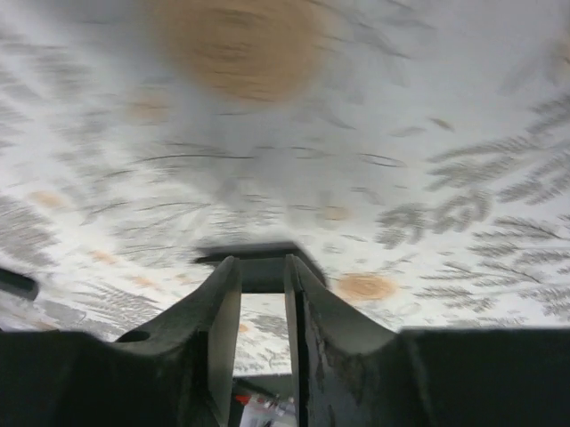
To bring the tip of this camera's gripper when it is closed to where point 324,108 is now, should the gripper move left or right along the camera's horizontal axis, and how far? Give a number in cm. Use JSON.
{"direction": "right", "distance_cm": 2.0}

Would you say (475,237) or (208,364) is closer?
(208,364)

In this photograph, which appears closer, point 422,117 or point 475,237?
point 422,117

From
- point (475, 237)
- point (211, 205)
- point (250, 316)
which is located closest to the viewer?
point (475, 237)

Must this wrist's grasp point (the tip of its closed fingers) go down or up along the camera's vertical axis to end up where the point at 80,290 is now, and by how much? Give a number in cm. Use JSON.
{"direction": "down", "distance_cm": 4.7}

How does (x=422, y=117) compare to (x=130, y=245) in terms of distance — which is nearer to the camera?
(x=422, y=117)

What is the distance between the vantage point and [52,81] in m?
0.122

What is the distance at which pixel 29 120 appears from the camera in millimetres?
142

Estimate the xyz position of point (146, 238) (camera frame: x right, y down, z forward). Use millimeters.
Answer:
(-76, 14, 206)

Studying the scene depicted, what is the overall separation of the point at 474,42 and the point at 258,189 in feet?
0.279

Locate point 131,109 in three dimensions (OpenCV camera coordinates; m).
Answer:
(-0.051, -0.035, 0.126)

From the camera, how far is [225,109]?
4.63 inches

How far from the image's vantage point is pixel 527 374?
0.107 ft

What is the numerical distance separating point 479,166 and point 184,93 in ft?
0.296

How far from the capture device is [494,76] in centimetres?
9.2

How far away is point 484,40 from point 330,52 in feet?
0.110

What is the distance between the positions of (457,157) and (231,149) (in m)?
0.071

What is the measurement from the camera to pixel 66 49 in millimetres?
110

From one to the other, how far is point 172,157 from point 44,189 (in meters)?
0.088

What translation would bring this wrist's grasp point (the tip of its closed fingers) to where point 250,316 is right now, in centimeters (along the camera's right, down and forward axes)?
(-1.6, 5.4, 12.7)

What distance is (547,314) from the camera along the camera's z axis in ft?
0.594

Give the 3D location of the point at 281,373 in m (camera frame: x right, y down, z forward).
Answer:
(-0.004, 0.173, 0.415)

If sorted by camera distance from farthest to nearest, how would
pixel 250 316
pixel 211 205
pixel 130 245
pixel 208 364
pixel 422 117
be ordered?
pixel 250 316, pixel 130 245, pixel 211 205, pixel 422 117, pixel 208 364

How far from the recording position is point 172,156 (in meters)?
0.142

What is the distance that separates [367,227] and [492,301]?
78 mm

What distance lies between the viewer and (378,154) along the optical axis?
12.0 centimetres

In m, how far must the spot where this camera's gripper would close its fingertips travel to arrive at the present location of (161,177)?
0.054
